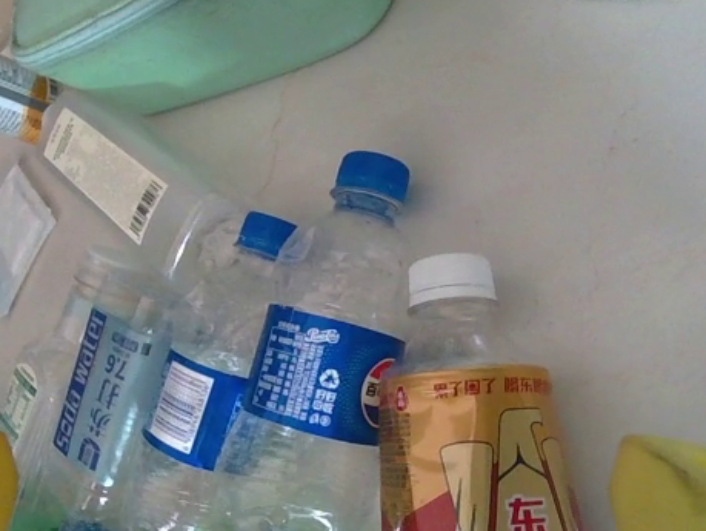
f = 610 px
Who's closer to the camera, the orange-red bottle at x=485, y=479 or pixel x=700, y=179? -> orange-red bottle at x=485, y=479
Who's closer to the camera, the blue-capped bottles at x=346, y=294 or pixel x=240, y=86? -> blue-capped bottles at x=346, y=294
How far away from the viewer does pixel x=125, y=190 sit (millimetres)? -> 296
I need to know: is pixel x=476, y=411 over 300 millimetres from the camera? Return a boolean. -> false
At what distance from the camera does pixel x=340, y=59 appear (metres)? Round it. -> 0.31
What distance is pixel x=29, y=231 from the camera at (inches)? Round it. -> 18
